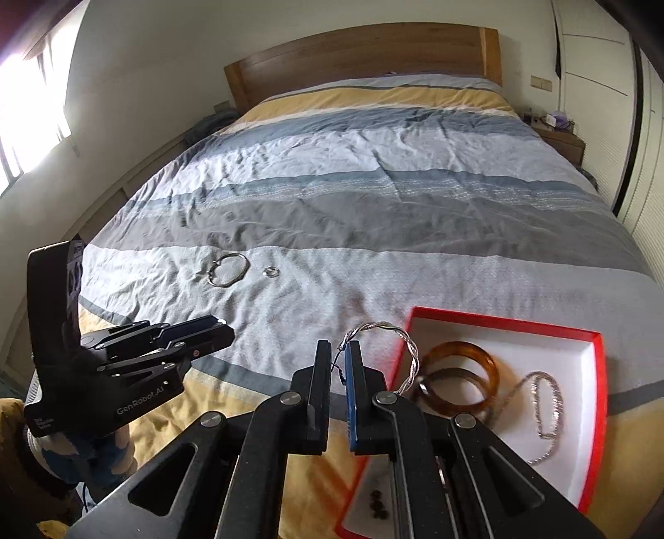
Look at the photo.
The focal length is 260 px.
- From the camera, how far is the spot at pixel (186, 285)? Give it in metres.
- 0.361m.
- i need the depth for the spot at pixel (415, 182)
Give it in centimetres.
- 42.7cm.
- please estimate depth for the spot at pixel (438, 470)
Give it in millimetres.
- 47mm.
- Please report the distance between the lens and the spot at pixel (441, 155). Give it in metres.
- 0.497m.
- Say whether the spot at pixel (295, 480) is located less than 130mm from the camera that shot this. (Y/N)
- N.
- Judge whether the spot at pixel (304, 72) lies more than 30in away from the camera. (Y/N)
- Y.
